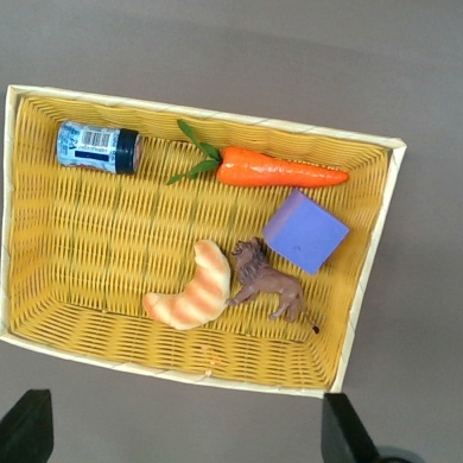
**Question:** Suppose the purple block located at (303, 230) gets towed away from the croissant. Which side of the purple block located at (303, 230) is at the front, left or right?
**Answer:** right

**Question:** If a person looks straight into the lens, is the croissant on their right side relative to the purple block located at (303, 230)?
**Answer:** yes

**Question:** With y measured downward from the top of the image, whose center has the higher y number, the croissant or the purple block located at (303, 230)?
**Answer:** the croissant

